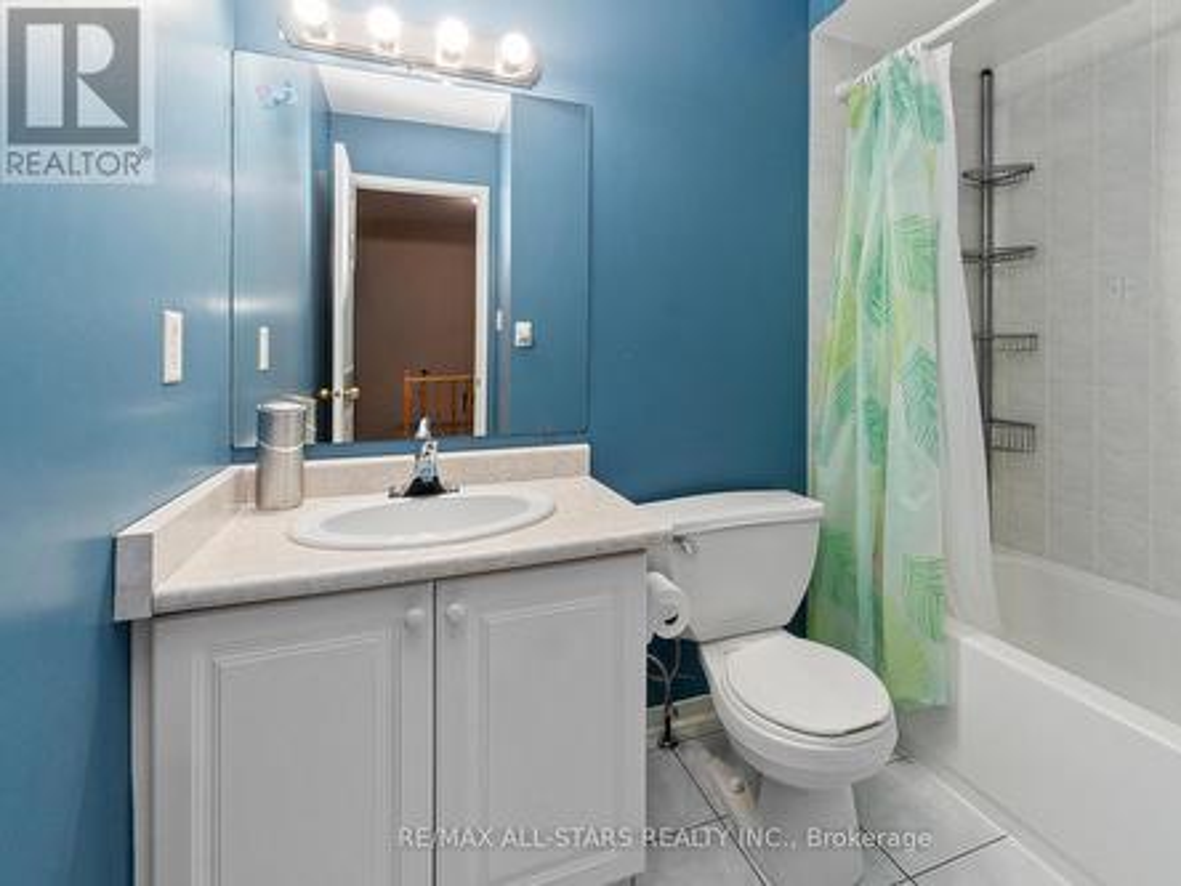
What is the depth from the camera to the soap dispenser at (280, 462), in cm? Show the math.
Edge pixels: (281, 400), (279, 510)
Physical size across the line of sight ≈ 23.8 cm
Size in pixels = √((281 - 279)² + (510 - 400)²) = 110 px
Focal length ≈ 660 px
Distance = focal length · physical size / size in pixels = 660 · 23.8 / 110 = 142.8 cm
